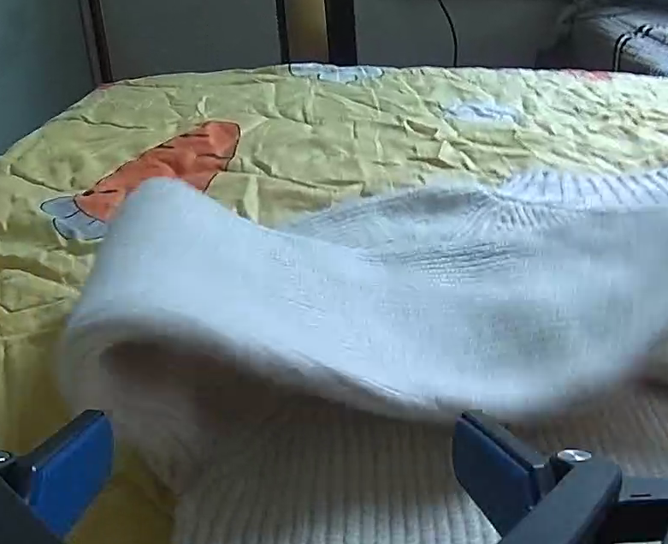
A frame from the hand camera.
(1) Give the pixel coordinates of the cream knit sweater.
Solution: (376, 511)
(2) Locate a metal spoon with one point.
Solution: This photo doesn't show any metal spoon.
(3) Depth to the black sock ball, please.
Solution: I don't see any black sock ball in this image.
